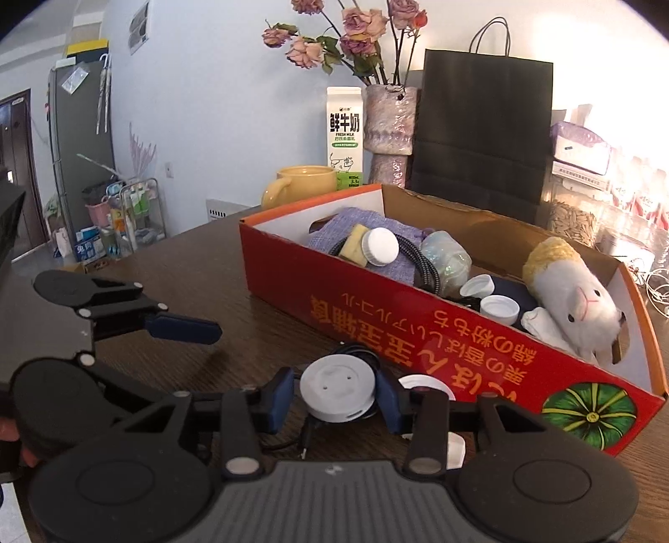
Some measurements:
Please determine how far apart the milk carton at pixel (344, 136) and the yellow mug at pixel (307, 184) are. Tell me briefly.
approx 8.2 inches
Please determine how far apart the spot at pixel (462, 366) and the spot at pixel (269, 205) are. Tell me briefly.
approx 13.5 inches
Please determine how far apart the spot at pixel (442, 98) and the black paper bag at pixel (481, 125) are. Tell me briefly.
approx 3.6 inches
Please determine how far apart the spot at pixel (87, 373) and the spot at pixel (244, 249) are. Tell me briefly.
approx 7.0 inches
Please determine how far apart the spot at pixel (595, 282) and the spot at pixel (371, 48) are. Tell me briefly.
approx 20.5 inches
